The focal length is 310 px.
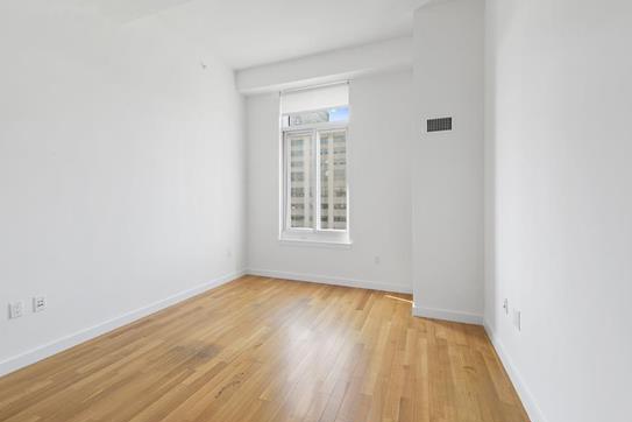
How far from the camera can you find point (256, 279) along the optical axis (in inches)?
183

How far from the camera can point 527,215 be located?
5.81ft

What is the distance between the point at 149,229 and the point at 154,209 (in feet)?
0.72

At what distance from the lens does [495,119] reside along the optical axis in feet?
8.26

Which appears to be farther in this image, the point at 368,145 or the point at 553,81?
the point at 368,145

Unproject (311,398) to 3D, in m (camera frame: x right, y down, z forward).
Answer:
(-0.03, 1.12, 1.87)

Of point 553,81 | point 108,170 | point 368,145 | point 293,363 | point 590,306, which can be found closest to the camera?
point 590,306

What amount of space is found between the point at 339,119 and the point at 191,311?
10.3 ft

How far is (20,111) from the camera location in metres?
2.18

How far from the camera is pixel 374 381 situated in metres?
2.04

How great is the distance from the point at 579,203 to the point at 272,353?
2.15 m

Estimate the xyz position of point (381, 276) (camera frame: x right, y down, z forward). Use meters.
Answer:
(0.86, 0.87, 4.11)

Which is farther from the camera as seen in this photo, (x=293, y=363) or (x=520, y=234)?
(x=293, y=363)

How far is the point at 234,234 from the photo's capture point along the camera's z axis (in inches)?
182

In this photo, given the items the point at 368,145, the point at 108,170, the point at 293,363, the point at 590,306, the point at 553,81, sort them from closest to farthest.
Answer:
the point at 590,306
the point at 553,81
the point at 293,363
the point at 108,170
the point at 368,145

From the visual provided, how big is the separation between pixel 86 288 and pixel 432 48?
3.92m

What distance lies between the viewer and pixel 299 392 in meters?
1.93

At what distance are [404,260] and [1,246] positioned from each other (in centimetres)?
384

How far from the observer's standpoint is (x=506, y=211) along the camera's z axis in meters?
2.22

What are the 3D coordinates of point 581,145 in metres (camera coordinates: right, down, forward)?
(1.01, -0.25, 1.18)

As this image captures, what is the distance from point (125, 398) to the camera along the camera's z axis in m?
1.87

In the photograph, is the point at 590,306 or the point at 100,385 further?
the point at 100,385

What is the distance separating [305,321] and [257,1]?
10.4ft
